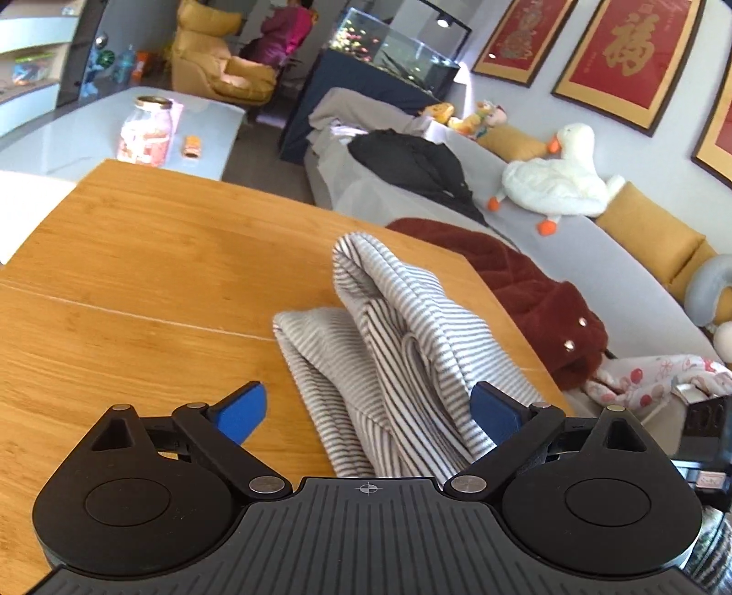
The wooden bench at (137, 283) vs the maroon coat at (526, 283), which is nearer the lens?
Options: the wooden bench | the maroon coat
Answer:
the wooden bench
what is distance of point (142, 502) to the camera
Options: 1.7 inches | 1.0 inches
Answer:
1.7 inches
Point (366, 92) is how far from the wooden bench at (137, 283)?
Options: 89.3 inches | 45.2 inches
Answer:
89.3 inches
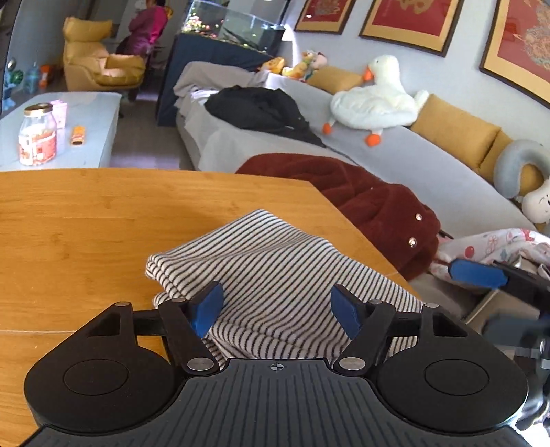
Point (358, 134) vs the low white table at (86, 113), which is nearer the lens?
Options: the low white table at (86, 113) | point (358, 134)
Answer:
the low white table at (86, 113)
what is distance of the wooden table at (76, 220) to the camera
Options: 8.3 inches | 4.4 inches
Answer:
8.3 inches
The grey sofa at (413, 154) is how far from the low white table at (86, 113)?
Options: 18.4 inches | 52.8 inches | 10.9 inches | 31.2 inches
Answer:
52.8 inches
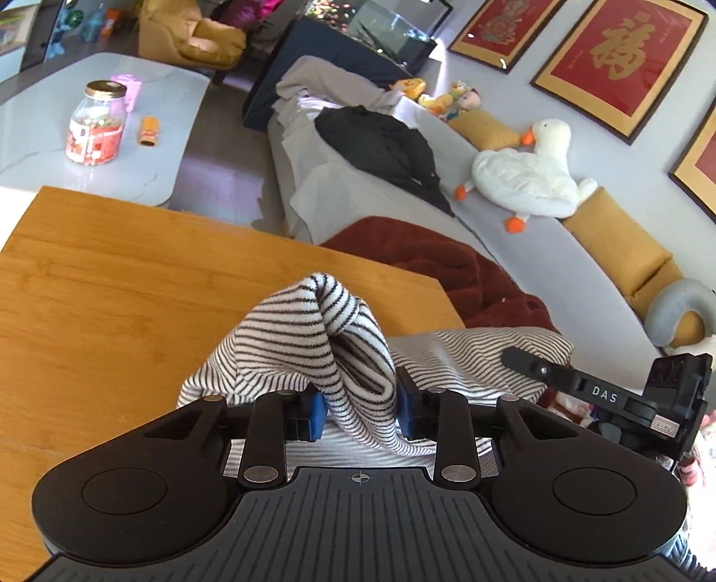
Point (505, 277) vs the white plush goose at (528, 172), which is nearer the lens?
Options: the white plush goose at (528, 172) | point (505, 277)
Answer:
point (505, 277)
what is distance of the black jacket at (385, 143) to the camera
Options: 23.3 inches | 13.0 inches | 7.2 inches | 41.9 inches
Answer:
41.9 inches
The black jacket at (385, 143) is how far from the grey sofa at (531, 257)?
Options: 51.9 inches | 11.9 inches | 24.9 inches
Answer:
24.9 inches
